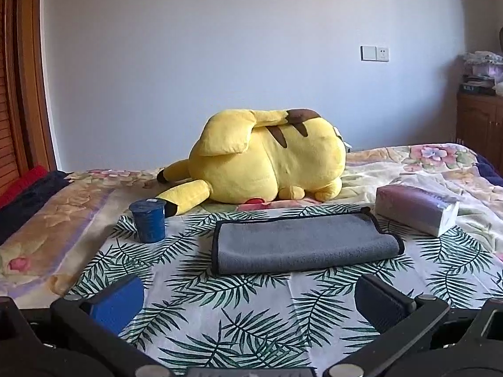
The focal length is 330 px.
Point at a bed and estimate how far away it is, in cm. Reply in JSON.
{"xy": [482, 178], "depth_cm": 83.9}
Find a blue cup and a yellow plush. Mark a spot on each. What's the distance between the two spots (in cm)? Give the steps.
Blue cup: at (148, 220), depth ~ 54.4 cm
Yellow plush: at (266, 163), depth ~ 75.1 cm
Offset across the image ~ 24.0 cm
Depth offset = 75.1 - 54.4 = 20.7 cm
Distance = sqrt(offset across the image**2 + depth offset**2) = sqrt(24.0**2 + 20.7**2) = 31.7 cm
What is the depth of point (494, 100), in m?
1.307
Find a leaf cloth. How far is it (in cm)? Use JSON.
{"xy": [230, 319], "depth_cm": 37.0}
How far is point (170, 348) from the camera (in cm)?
31.9
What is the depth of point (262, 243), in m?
0.519
